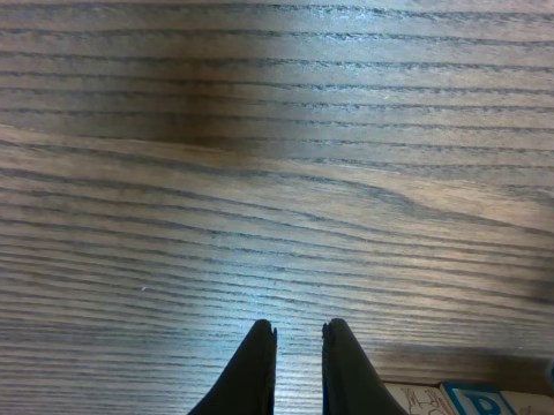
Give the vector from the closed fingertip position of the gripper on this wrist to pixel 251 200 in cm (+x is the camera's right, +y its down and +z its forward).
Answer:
(-1.3, -3.7, 3.6)

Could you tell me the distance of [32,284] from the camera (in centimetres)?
13.7

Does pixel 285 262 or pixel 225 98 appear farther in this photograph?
pixel 285 262

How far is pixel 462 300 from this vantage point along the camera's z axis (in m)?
0.151

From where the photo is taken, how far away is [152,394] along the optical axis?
15.8cm

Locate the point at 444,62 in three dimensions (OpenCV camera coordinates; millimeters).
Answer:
(55, -47, 119)

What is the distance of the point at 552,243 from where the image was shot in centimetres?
14.4

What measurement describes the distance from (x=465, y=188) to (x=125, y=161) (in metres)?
0.119

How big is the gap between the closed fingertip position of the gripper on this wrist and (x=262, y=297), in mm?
51

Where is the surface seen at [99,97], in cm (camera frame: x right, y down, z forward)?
(-5.4, -3.4, 11.7)

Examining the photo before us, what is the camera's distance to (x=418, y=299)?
15.0 centimetres

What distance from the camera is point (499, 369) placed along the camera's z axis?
6.53 inches

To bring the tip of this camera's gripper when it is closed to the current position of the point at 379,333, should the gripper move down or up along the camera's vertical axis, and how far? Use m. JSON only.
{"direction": "down", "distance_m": 0.019}

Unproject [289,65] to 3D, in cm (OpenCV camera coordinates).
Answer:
(0.4, -4.4, 11.7)

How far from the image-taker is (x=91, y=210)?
0.424 ft

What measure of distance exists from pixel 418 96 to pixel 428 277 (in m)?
0.071

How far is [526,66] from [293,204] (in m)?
0.091

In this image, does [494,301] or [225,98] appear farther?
[494,301]

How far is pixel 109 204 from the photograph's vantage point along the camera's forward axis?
12.9 centimetres

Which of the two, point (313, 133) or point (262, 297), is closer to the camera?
point (313, 133)

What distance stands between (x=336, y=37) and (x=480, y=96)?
5.3cm

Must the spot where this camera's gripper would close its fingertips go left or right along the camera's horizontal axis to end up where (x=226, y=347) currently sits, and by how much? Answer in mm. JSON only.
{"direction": "left", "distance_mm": 24}

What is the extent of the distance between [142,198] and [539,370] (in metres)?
0.190

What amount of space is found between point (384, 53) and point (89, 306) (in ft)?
0.448

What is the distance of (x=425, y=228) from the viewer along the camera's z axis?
0.455 feet
